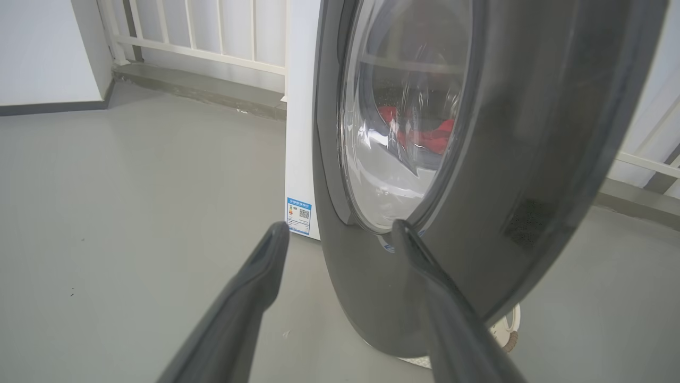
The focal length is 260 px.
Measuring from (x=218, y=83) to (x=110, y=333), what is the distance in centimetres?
123.4

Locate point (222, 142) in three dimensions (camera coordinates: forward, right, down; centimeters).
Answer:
(97.9, -44.5, -23.6)

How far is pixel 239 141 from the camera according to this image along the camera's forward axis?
101.2cm

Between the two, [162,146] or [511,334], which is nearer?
[511,334]

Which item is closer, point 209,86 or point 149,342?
point 149,342

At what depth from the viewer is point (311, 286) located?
59.7cm

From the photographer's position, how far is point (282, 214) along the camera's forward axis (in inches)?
29.50

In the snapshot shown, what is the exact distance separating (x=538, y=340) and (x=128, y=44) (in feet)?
6.749

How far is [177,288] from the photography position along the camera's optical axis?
20.66 inches

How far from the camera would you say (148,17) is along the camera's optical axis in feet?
3.935

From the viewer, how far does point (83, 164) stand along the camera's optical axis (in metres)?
0.737

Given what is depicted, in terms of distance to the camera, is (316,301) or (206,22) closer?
(316,301)

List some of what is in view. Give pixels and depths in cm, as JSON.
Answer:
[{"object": "white railing", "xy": [220, 33], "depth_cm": 119.4}]

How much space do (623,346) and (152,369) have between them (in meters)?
1.104

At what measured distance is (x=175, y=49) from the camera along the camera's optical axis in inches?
49.62

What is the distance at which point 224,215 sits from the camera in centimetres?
70.1

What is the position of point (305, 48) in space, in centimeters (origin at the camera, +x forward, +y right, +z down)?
(44.9, -6.1, -27.4)

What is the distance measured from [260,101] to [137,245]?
87.5 centimetres
